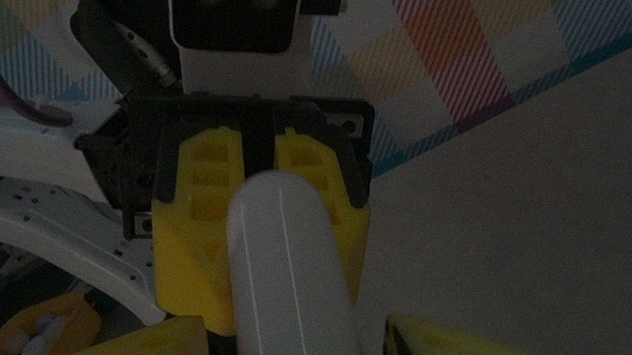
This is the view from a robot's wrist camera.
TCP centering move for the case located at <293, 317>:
left 0.0 centimetres; up 1.0 centimetres
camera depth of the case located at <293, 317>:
8.4 centimetres
